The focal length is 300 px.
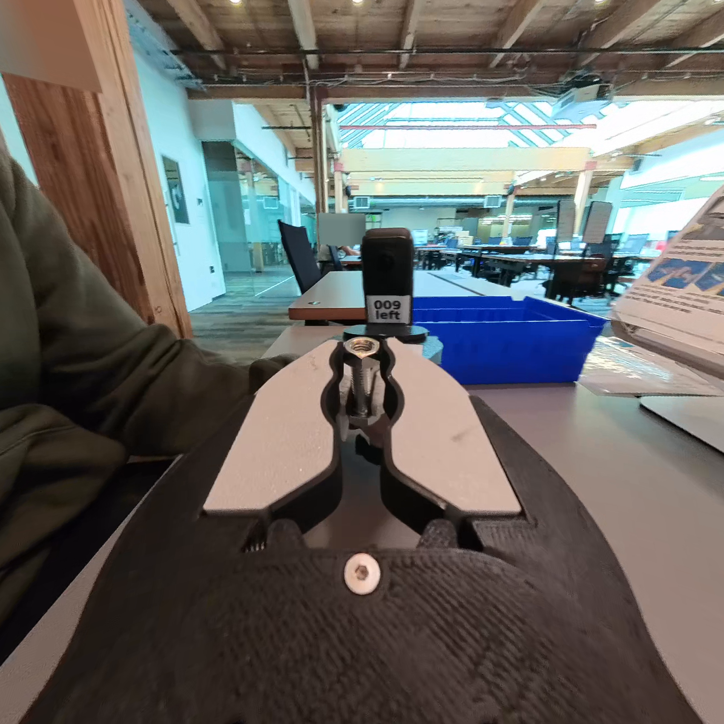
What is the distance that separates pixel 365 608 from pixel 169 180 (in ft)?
17.289

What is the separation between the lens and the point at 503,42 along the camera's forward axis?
3693mm

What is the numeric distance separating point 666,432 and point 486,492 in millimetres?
435

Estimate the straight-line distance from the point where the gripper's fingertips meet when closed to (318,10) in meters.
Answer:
5.164

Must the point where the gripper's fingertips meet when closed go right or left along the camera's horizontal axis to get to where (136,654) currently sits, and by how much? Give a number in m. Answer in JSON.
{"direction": "left", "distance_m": 0.031}

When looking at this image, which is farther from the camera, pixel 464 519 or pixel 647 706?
pixel 464 519

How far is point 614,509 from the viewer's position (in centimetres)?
25.1

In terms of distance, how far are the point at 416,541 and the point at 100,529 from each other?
285 mm

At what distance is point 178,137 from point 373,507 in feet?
18.327

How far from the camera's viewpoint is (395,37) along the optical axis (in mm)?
3848

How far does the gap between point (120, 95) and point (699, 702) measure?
1121 mm

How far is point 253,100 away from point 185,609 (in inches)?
234.07

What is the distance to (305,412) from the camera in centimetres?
8.8

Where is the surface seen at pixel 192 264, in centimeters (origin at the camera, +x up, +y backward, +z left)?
(146.3, -454.0, 252.8)

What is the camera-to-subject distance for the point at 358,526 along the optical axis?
235mm

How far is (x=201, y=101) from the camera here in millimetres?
4337

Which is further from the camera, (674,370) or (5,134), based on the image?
(5,134)

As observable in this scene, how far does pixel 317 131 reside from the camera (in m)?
4.554

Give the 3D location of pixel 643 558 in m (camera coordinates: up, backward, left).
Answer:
(-0.137, -0.211, -0.196)

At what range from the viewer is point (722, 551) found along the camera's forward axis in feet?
0.707

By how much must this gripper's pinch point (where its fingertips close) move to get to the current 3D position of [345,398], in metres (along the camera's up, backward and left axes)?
(-0.026, -0.007, 0.009)

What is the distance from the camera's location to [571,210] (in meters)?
2.496

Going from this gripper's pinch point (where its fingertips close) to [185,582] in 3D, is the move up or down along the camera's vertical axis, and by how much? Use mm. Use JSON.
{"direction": "down", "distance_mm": 46}

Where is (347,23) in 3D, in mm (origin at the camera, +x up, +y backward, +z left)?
(4030, -3618, 168)

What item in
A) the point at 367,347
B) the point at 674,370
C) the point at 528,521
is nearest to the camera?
the point at 528,521

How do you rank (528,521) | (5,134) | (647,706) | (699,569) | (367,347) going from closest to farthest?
(647,706)
(528,521)
(367,347)
(699,569)
(5,134)

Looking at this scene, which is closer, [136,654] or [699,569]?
[136,654]
